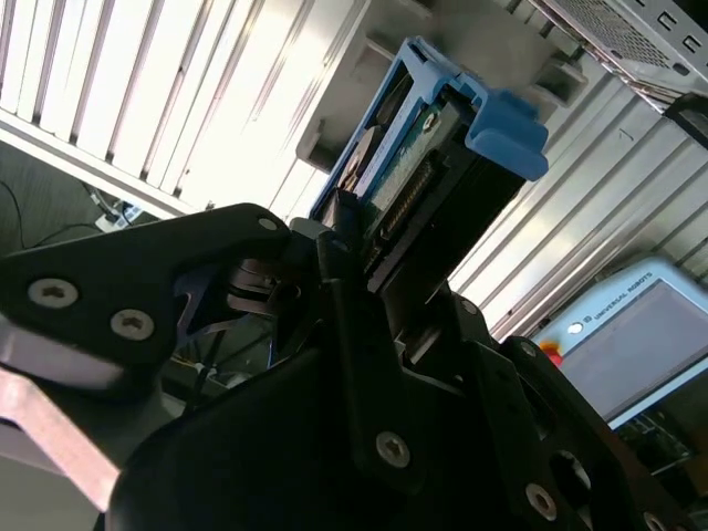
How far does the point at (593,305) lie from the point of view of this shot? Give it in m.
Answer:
0.52 m.
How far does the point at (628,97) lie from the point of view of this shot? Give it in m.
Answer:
0.43 m.
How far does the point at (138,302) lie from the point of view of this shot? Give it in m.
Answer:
0.07 m.
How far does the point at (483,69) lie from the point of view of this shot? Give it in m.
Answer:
0.42 m.
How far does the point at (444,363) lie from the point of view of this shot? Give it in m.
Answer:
0.11 m.
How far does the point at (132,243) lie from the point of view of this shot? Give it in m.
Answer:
0.08 m.
